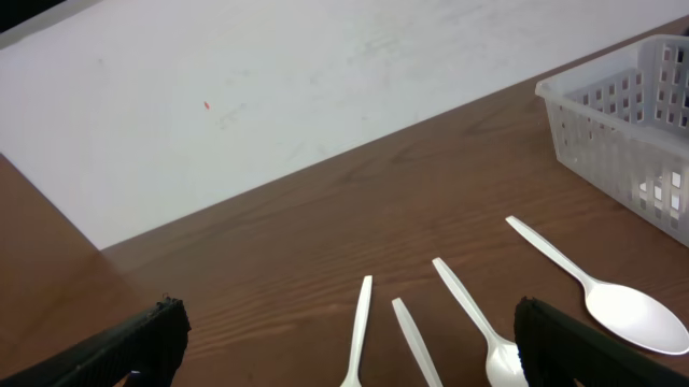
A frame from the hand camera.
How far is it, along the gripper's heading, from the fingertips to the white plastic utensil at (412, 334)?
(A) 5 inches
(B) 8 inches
A
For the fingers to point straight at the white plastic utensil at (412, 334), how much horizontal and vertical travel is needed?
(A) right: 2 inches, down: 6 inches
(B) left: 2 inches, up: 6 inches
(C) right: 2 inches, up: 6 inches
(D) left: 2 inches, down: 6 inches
A
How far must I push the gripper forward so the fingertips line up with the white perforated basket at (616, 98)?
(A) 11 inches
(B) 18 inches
A
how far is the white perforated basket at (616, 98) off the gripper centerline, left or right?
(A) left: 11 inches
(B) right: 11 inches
B
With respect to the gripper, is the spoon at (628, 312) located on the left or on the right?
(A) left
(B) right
B
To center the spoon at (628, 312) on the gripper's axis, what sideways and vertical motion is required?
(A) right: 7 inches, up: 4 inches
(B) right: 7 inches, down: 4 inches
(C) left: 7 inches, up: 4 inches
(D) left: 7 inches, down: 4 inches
B
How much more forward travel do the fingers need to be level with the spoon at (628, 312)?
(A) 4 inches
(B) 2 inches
A
